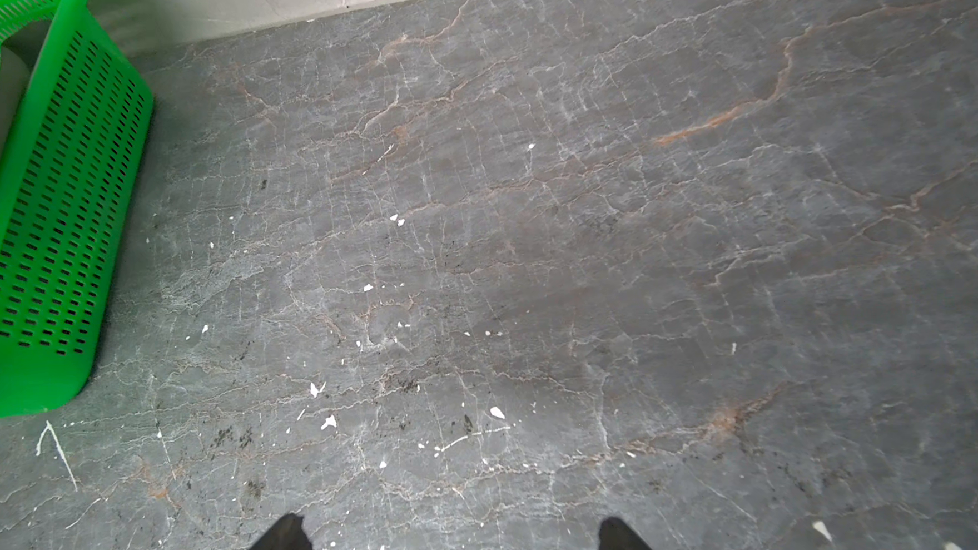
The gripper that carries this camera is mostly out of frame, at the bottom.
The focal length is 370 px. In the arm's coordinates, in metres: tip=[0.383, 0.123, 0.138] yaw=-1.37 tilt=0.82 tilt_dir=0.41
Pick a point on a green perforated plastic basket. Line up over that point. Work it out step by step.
Green perforated plastic basket: pixel (20, 331)
Going straight down, the gripper lands at: (506, 492)
Gap right in the picture ≈ -0.316 m
Gap up in the picture ≈ 0.091 m
Picture right, in the arm's axes = (cos(yaw), sin(yaw)) = (cos(-1.37), sin(-1.37)) = (0.199, -0.980)
Picture up, in the arm's axes = (-sin(yaw), cos(yaw)) = (0.980, 0.199)
Move = gap right * picture right + gap up * picture up = -0.316 * (0.199, -0.980) + 0.091 * (0.980, 0.199) = (0.026, 0.328) m
New position = tip + move = (0.383, 0.123) + (0.026, 0.328) = (0.409, 0.451) m
Length of the move = sqrt(0.026^2 + 0.328^2) = 0.329 m
Lined up to begin with (within 0.02 m)? 0.329 >= 0.02, so no
